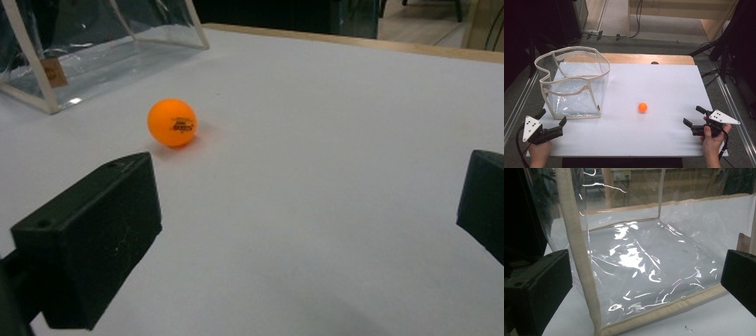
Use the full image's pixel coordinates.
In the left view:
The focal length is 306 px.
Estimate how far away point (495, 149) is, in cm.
21.7
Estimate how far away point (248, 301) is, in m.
0.148
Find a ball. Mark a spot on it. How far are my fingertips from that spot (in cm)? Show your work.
Where the fingertips would meet: at (310, 185), depth ≈ 11.2 cm
Ball: at (173, 122), depth ≈ 24.7 cm
Forward = object depth - fingertip depth = 24.7 - 11.2 = 13.5 cm
Right of the fingertips ≈ -10.1 cm
Down from the fingertips ≈ -4.3 cm
Distance = √(forward² + right² + down²) = √(13.5² + (-10.1)² + (-4.3)²) = 17.4 cm
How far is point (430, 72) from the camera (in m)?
0.335
